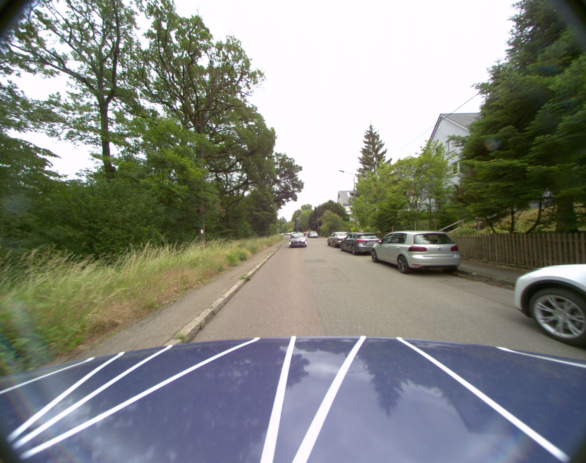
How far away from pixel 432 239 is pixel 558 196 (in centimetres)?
288

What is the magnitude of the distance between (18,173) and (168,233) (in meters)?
9.48

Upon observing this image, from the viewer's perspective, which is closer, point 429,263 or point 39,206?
point 429,263

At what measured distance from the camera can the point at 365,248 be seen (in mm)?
12178

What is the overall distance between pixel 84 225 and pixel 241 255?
6564 mm

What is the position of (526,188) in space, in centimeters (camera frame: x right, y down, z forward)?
(651, -126, 575)

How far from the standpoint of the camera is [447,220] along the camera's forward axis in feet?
48.0

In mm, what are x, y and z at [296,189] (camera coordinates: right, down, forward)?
(595, -9397, 43679)

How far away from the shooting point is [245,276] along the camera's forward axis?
7345mm

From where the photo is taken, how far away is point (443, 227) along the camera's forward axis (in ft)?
48.6

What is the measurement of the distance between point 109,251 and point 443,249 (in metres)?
12.9

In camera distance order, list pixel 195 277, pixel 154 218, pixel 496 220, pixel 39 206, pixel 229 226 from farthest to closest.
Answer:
pixel 229 226, pixel 39 206, pixel 154 218, pixel 496 220, pixel 195 277

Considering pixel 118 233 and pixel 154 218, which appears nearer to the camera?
pixel 118 233

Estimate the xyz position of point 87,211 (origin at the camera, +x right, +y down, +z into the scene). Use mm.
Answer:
(-8838, -954, 8793)

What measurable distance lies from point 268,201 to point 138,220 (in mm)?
27977

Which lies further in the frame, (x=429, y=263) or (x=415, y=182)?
(x=415, y=182)

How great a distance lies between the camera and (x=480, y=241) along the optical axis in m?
7.77

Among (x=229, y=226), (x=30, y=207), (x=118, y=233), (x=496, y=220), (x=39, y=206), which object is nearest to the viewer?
(x=496, y=220)

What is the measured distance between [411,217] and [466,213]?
8.13 meters

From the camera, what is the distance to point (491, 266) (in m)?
7.32

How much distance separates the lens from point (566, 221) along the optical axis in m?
5.58

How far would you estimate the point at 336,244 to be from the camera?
18.0 metres

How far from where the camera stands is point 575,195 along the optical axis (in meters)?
4.78
